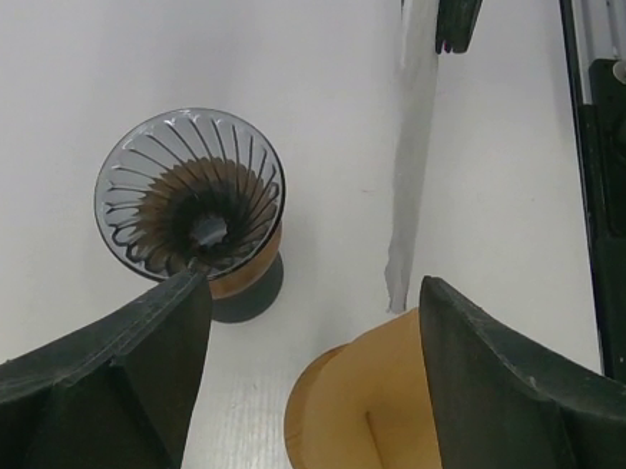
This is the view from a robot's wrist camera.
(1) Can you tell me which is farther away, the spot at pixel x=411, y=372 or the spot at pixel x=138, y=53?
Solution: The spot at pixel x=138, y=53.
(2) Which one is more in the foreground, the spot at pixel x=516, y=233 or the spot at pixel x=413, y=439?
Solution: The spot at pixel x=413, y=439.
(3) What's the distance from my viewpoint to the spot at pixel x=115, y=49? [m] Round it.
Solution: About 0.59 m.
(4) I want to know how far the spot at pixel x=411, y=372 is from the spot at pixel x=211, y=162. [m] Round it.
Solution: About 0.18 m.
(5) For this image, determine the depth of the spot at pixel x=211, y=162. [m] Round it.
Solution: About 0.37 m.
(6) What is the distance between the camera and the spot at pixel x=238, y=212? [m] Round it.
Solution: About 0.38 m.
